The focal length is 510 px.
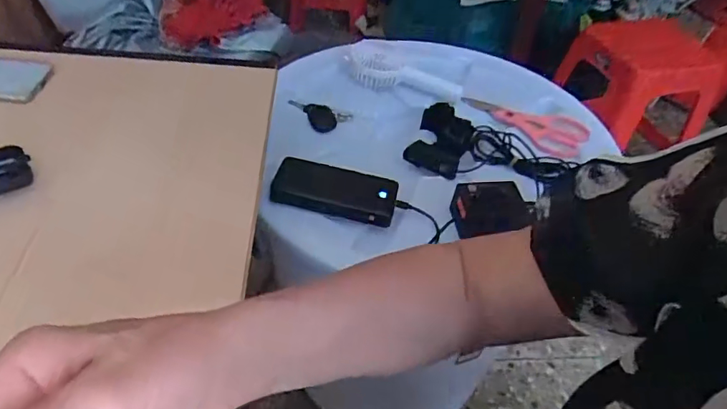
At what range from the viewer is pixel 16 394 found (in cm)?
19.5

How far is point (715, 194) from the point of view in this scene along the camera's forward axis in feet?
0.822

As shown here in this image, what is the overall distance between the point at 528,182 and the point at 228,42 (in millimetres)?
788

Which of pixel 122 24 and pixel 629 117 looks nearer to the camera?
pixel 122 24

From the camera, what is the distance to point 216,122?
2.449 feet

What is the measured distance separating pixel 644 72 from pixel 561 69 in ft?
0.758

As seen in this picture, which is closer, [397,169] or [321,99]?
[397,169]

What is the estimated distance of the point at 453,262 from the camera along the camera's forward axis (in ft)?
1.271

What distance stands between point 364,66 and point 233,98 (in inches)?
9.31

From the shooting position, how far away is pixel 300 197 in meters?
0.637

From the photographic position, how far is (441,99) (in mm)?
860

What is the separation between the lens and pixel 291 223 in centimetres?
61.2

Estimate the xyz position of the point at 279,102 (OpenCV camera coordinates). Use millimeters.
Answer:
(-139, -169, 827)

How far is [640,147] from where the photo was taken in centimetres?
202.9

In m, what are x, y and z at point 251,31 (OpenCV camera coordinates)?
(-0.263, -0.407, 1.166)

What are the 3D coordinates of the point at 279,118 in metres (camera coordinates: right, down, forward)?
(-0.134, -0.138, 0.799)

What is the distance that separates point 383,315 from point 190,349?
0.141m

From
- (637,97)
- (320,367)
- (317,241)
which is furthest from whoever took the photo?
(637,97)

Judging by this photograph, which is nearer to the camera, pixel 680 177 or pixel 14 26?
pixel 680 177

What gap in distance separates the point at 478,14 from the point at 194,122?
1.485 meters

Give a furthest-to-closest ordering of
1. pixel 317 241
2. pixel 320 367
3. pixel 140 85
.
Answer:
pixel 140 85 > pixel 317 241 > pixel 320 367

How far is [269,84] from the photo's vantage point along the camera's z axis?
700 millimetres

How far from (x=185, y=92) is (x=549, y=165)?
53.7cm
